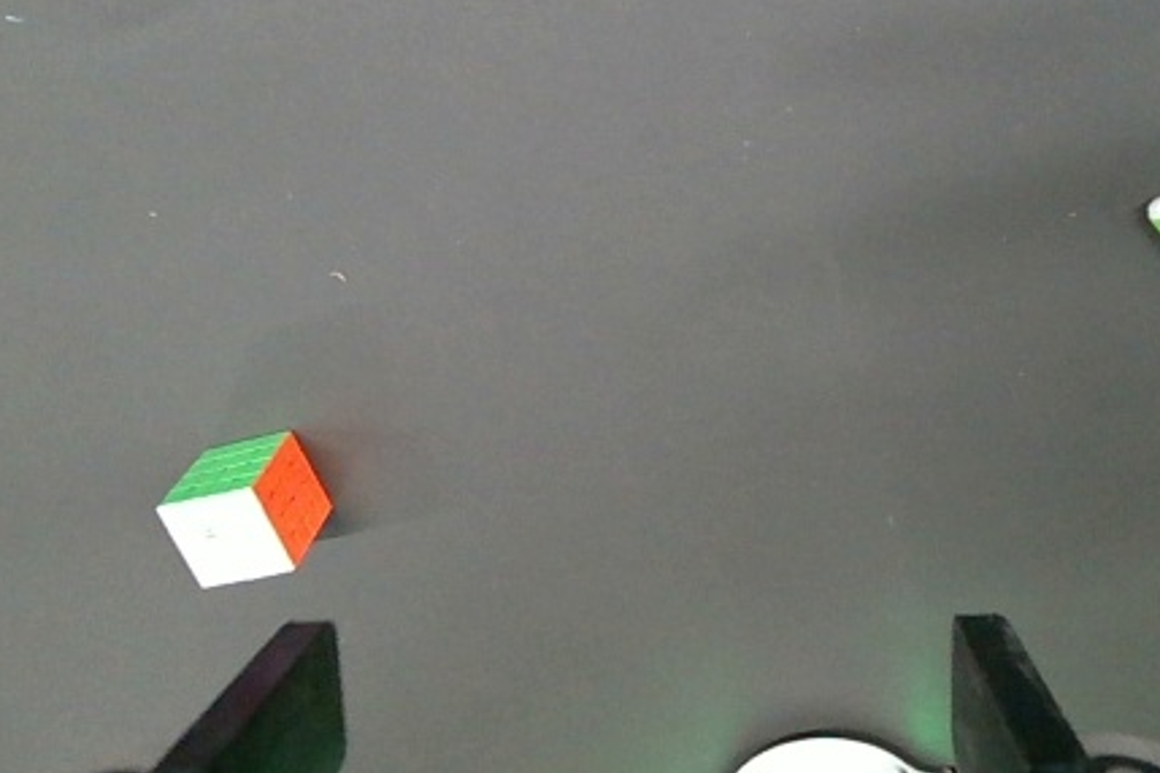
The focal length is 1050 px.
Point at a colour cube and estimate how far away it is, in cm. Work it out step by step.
Location: (244, 506)
Opposite edges: (216, 449), (279, 575)
Span in the image = √((279 − 216)² + (575 − 449)²) = 141 px
True span ≈ 8.6 cm
Depth = focal length × true span ÷ span in the image = 1050 × 8.6 ÷ 141 = 64.0 cm
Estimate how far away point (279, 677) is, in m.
0.132
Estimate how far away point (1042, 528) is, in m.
0.638
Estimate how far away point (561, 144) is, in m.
0.549
